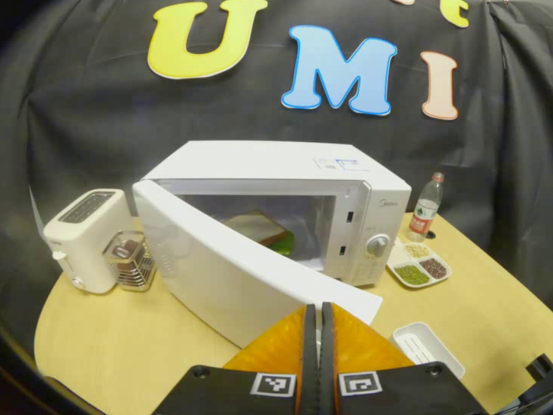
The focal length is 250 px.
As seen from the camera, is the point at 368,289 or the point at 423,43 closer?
the point at 368,289

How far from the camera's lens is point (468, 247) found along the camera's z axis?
0.585 metres

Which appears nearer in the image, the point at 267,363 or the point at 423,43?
the point at 267,363

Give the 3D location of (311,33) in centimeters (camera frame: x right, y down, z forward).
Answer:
(7.9, -58.3, 54.0)

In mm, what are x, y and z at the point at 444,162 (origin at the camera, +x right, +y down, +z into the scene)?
(630, -193, 743)

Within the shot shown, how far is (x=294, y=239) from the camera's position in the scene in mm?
537

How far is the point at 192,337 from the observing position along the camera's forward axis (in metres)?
0.365

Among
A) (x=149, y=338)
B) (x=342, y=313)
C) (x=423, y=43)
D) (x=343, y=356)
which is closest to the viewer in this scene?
(x=343, y=356)

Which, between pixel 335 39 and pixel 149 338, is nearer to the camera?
pixel 149 338

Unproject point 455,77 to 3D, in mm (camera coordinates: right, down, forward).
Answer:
(657, -564, 605)

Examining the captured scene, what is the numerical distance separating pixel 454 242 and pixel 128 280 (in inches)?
35.67

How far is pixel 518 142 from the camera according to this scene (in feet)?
1.802

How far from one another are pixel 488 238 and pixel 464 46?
97.8 centimetres

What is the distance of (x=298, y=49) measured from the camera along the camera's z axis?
564 millimetres

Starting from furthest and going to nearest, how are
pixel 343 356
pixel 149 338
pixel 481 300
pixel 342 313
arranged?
pixel 481 300 > pixel 149 338 > pixel 342 313 > pixel 343 356

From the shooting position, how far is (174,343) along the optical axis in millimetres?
346

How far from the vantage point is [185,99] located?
0.584m

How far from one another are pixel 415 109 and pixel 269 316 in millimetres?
842

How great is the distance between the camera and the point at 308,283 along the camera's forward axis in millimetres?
163

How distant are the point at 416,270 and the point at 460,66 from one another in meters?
0.885

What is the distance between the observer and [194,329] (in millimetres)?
384

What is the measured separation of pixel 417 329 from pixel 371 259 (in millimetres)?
184

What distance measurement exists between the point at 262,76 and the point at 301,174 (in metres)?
0.425
